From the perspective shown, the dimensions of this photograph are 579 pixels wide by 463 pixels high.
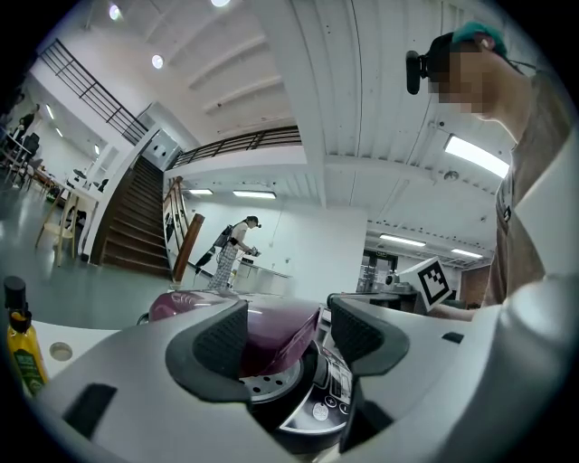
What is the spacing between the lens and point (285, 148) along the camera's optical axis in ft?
6.96

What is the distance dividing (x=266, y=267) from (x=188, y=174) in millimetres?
3223

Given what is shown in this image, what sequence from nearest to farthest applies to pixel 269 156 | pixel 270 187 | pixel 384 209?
pixel 269 156, pixel 384 209, pixel 270 187

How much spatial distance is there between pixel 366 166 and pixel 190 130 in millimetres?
7147

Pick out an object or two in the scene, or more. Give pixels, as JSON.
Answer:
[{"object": "bottle", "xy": [20, 348]}]

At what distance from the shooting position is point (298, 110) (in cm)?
112.8

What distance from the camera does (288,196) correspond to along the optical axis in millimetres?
3353

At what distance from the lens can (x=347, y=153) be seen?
5.597 ft

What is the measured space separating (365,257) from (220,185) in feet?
18.34

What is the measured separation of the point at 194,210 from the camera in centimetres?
435.0

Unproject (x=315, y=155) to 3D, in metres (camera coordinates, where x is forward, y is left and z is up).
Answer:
(1.658, -0.355, 1.035)

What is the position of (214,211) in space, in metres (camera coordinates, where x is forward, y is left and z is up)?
(3.985, 2.323, 0.711)

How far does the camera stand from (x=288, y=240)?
2.98m

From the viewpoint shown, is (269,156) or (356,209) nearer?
(269,156)

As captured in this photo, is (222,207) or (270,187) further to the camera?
(222,207)

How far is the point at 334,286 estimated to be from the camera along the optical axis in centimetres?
243.7

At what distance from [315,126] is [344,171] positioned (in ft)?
3.36

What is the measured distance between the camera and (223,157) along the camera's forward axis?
8.762 feet
